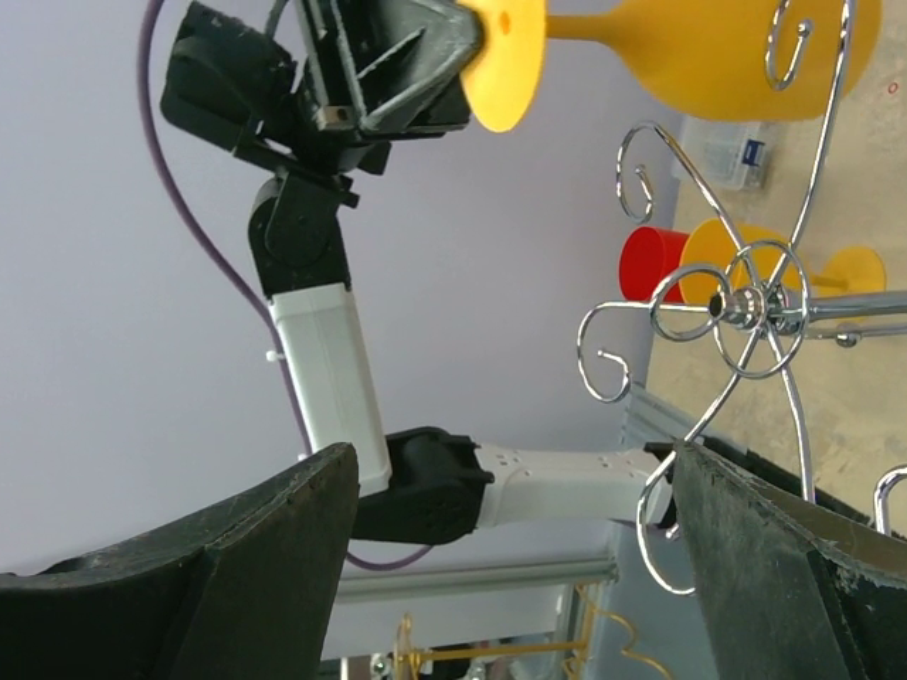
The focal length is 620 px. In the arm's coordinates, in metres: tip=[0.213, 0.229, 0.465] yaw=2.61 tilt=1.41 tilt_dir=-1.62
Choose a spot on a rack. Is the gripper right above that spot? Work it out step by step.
Rack: at (781, 318)
Spot straight below the gripper: right of the image
Offset right in the image ≈ -0.042 m
Offset up in the image ≈ 0.061 m
Image right, in the arm's axes = (cos(yaw), sin(yaw)) = (cos(2.61), sin(2.61)) = (-0.862, 0.507)
Image up, in the arm's axes = (-sin(yaw), cos(yaw)) = (-0.507, -0.862)
Move = offset right · image right + offset up · image up = -0.042 · (-0.862, 0.507) + 0.061 · (-0.507, -0.862) = (0.005, -0.074) m
Target = tip + move = (0.213, 0.229) + (0.005, -0.074) = (0.218, 0.155) m
Distance to move = √(0.005² + (-0.074)²) = 0.074 m
Lined up (within 0.02 m)? 0.074 ≥ 0.02, so no
